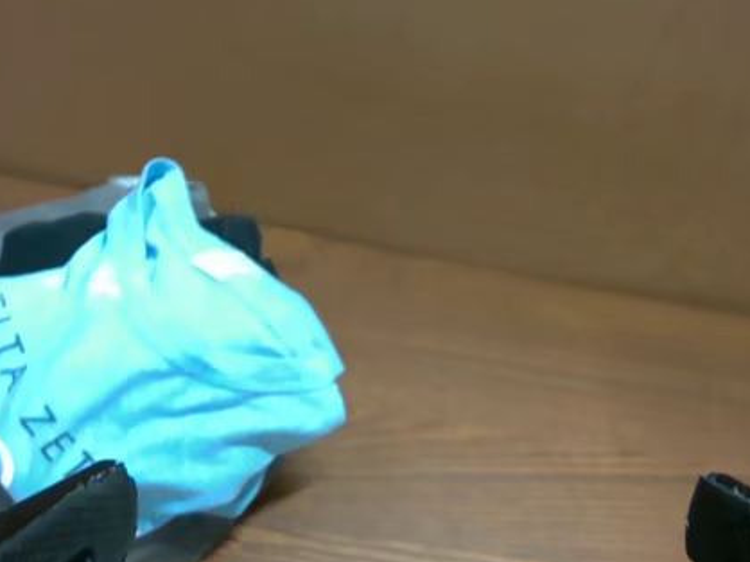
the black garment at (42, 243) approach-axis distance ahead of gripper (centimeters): 29
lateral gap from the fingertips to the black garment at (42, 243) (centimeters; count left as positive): 25
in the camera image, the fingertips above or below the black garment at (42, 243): below
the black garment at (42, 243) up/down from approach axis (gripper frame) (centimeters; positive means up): -7
